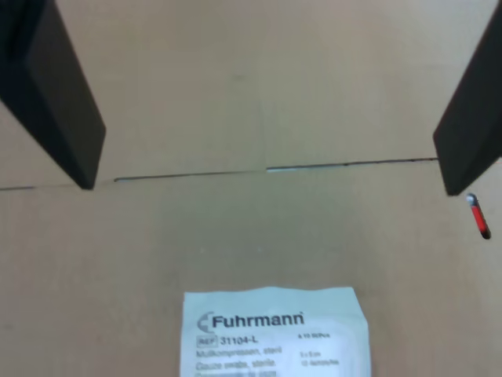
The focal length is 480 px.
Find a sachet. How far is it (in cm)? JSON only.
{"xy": [276, 334], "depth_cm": 21.7}
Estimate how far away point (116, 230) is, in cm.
24.6
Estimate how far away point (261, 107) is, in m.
0.296
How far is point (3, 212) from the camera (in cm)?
24.9
